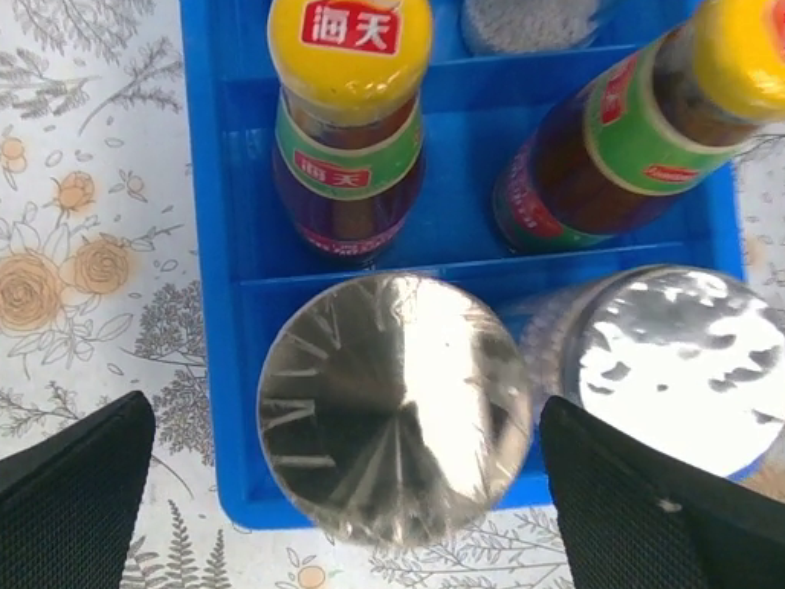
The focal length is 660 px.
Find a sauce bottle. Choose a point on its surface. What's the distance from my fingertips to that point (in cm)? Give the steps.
Where the fingertips would meet: pixel (349, 408), depth ≈ 14.9 cm
Sauce bottle: pixel (767, 51), depth ≈ 12.8 cm
Forward = object depth − fingertip depth = 12.8 − 14.9 = -2.1 cm
Right of the fingertips ≈ 8.3 cm
Down from the fingertips ≈ -7.3 cm
Straight-line distance = √(forward² + right² + down²) = √((-2.1)² + 8.3² + (-7.3)²) = 11.3 cm
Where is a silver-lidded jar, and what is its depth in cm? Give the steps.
Location: (394, 399)
Edge pixels: (271, 470), (516, 347)
Size in the image = √((516 − 271)² + (470 − 347)²) = 274 px
Physical size ≈ 6.8 cm
Depth = focal length × physical size / size in the image = 660 × 6.8 / 274 = 16.4 cm
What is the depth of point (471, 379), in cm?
16.2
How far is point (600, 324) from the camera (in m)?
0.17
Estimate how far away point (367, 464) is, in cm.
15.9
